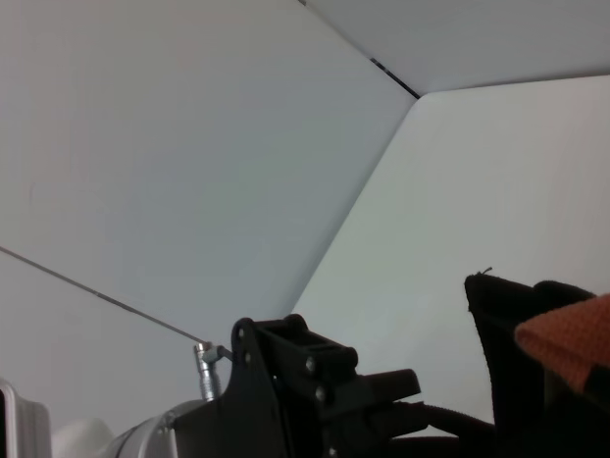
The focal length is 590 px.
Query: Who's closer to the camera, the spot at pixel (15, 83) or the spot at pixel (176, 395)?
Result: the spot at pixel (15, 83)
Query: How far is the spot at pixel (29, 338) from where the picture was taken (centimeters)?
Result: 61.6 centimetres
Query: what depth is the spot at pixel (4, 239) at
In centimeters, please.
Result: 58.5 centimetres
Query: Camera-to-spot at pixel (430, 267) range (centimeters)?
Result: 57.4 centimetres
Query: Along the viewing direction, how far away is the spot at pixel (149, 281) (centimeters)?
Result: 65.7 centimetres
